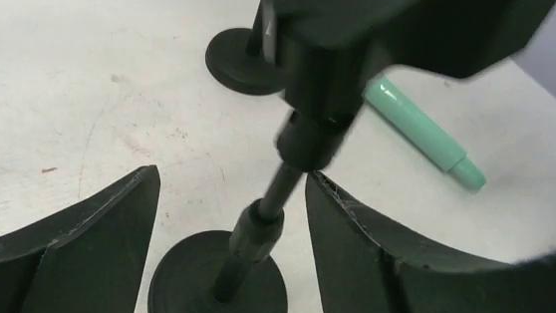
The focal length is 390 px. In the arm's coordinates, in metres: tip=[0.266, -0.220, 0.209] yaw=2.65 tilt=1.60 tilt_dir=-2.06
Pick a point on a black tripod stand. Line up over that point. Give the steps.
Black tripod stand: at (217, 297)
Going straight down, the gripper lands at: (229, 177)
Gap right in the image: about 0.026 m (measured in the arm's xy plane; from this camera angle, the point appears left of the landing spot)
Gap up in the image: about 0.011 m (measured in the arm's xy plane; from this camera angle, the point appears below the landing spot)
Image right, in the arm's axes = (cos(yaw), sin(yaw)) = (cos(2.65), sin(2.65)) = (-0.882, 0.472)
Image up, in the arm's axes = (-sin(yaw), cos(yaw)) = (-0.472, -0.882)
Move = gap right * image right + gap up * image up = 0.026 * (-0.882, 0.472) + 0.011 * (-0.472, -0.882) = (-0.028, 0.003) m
Goal = tip + move = (0.266, -0.220) + (-0.028, 0.003) = (0.238, -0.217) m
Length of the move = sqrt((-0.028)^2 + 0.003^2) = 0.028 m
Lined up before moving (within 0.02 m)? 0.028 >= 0.02, so no
